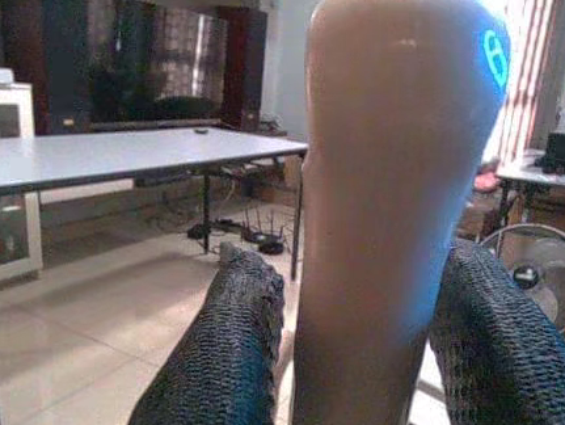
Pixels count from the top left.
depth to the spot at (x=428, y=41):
0.068 meters
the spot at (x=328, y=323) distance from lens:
0.081 meters
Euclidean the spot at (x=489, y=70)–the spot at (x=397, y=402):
0.054 meters
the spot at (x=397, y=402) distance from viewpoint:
0.086 meters
